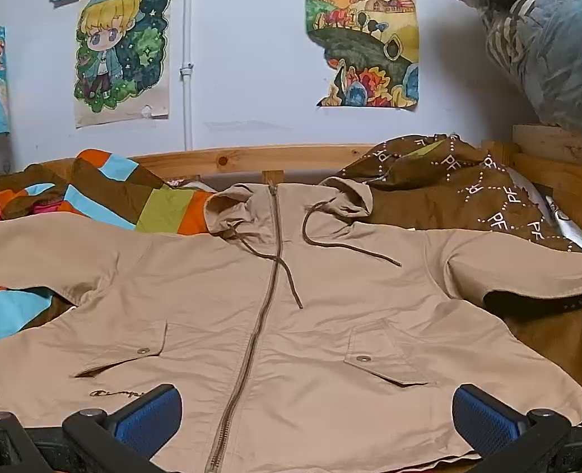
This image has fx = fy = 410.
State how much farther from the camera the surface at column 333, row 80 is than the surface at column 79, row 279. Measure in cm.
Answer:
~36.9 cm.
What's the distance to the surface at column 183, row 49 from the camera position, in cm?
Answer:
~92.4 cm.
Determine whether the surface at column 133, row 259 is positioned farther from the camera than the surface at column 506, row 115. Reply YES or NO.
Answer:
NO.
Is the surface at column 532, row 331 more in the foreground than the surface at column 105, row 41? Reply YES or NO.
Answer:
YES.
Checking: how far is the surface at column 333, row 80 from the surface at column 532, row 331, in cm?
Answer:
~73.8 cm.
